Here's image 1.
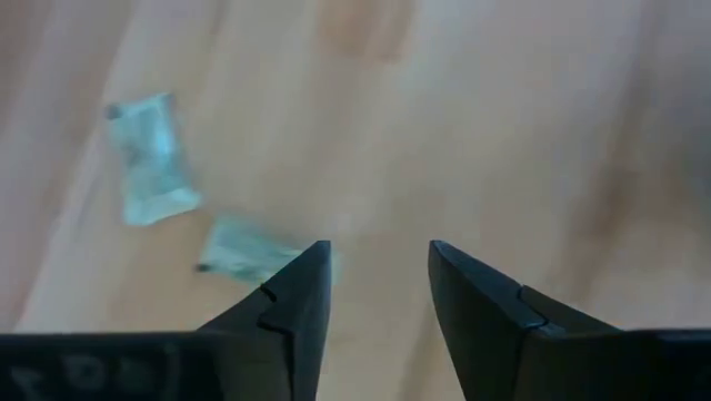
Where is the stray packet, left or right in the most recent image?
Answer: left
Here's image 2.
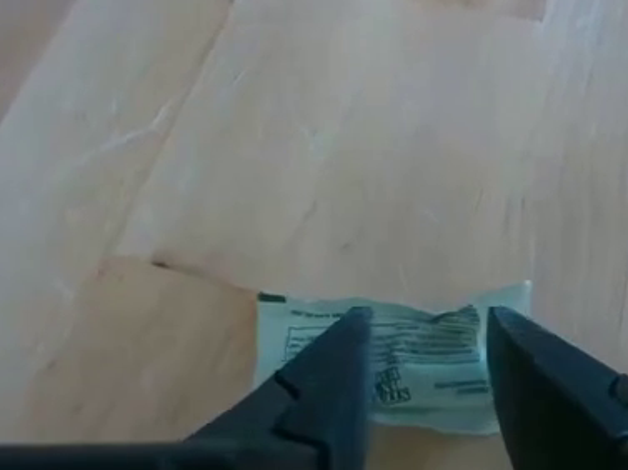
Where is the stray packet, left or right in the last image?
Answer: right
